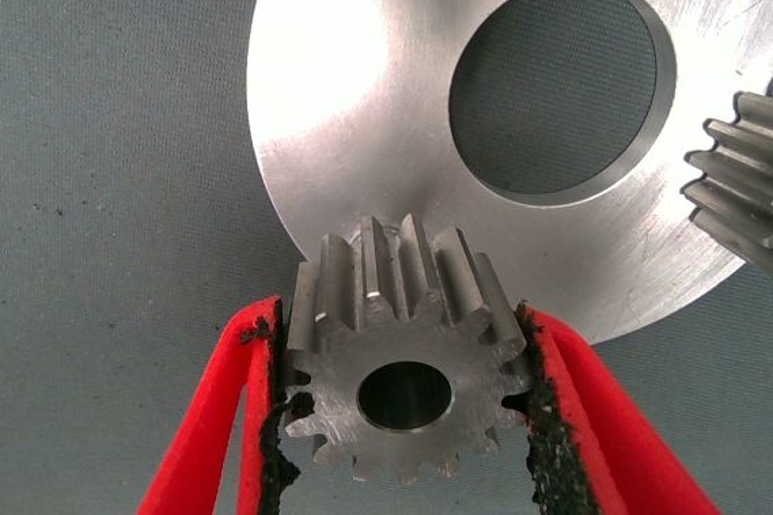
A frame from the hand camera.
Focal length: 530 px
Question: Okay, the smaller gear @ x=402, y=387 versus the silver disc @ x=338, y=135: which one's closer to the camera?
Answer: The smaller gear

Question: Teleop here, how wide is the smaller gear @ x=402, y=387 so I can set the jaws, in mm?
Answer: Around 35 mm

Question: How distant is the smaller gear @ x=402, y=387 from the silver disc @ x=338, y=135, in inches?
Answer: Around 2.2 in

